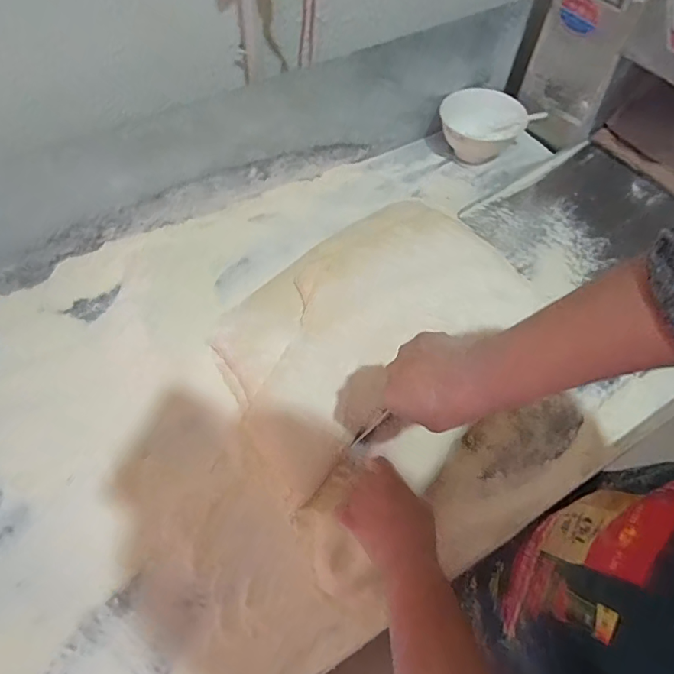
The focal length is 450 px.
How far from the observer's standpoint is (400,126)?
815mm

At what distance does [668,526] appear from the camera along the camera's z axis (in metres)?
0.262

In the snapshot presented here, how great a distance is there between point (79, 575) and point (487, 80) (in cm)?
97.4

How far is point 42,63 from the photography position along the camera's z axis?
50.0 cm

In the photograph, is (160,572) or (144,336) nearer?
(160,572)

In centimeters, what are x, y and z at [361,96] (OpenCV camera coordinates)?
(3.7, -37.0, 69.9)

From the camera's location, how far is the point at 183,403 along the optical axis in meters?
0.574

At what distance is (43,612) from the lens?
470 mm

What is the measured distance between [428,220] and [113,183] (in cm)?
43.8

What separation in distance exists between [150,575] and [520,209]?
0.749 meters

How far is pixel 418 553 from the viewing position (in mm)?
391

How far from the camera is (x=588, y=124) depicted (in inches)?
30.98

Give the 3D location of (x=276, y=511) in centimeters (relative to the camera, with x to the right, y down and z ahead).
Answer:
(-7.0, 20.0, 52.0)

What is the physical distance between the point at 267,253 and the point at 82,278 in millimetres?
271

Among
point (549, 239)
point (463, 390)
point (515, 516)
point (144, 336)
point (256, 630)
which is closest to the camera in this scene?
point (463, 390)

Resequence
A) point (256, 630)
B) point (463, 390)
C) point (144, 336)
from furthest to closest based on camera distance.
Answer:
point (144, 336)
point (256, 630)
point (463, 390)

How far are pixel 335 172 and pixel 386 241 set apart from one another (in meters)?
0.233

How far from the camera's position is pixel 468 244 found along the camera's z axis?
65.0 cm

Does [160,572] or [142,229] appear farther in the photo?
[142,229]

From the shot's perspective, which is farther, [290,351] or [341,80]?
[341,80]

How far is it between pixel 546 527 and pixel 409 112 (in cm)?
68.7

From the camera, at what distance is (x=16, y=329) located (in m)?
0.637

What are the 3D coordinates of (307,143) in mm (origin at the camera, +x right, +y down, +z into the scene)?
(-47, -307, 719)
